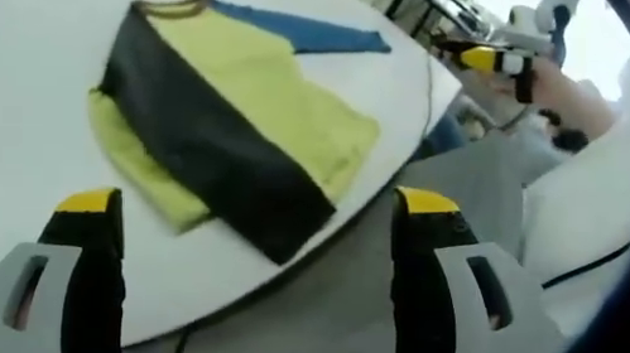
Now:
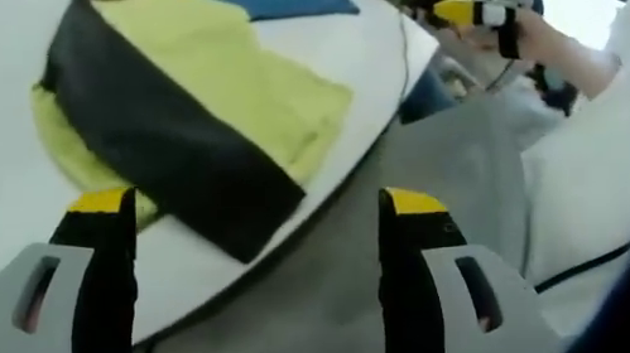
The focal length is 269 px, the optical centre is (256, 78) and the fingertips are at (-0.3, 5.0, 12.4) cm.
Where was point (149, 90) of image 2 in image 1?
[205, 107]
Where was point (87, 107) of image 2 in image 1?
[147, 116]
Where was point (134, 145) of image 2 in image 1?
[188, 154]
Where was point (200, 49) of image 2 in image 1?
[249, 74]
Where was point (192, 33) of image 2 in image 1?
[243, 59]
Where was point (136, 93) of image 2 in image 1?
[193, 109]
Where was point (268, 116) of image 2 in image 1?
[307, 141]
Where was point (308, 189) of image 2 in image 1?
[338, 206]
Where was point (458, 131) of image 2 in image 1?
[470, 167]
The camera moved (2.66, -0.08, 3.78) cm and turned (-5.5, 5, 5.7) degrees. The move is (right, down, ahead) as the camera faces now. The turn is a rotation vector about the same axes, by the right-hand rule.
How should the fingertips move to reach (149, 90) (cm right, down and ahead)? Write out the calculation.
In image 1: (205, 107)
Lens distortion: too large to triangulate
Estimated depth ≈ 25.6 cm
Right of the camera ≈ -10.8 cm
Down from the camera ≈ 1.2 cm
From the fingertips = (right, down, depth) - fingertips = (-10.8, 1.2, 25.6) - (-0.3, 5.0, 12.4) = (-10.5, -3.8, 13.2) cm
Between the fingers? no
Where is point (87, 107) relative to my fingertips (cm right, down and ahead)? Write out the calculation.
In image 1: (147, 116)
Lens distortion: too large to triangulate
Estimated depth ≈ 21.5 cm
Right of the camera ≈ -15.8 cm
Down from the camera ≈ 2.8 cm
From the fingertips = (right, down, depth) - fingertips = (-15.8, 2.8, 21.5) - (-0.3, 5.0, 12.4) = (-15.5, -2.2, 9.1) cm
Between the fingers? no
